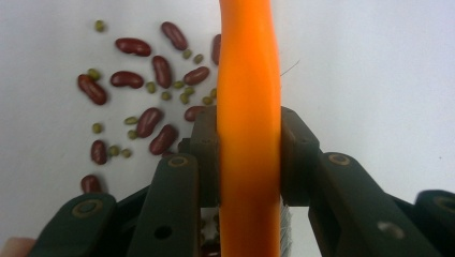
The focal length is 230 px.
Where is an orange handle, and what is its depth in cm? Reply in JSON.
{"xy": [248, 109], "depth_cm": 6.8}
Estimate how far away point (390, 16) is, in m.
0.17
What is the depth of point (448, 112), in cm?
20.7
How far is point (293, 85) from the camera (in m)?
0.15
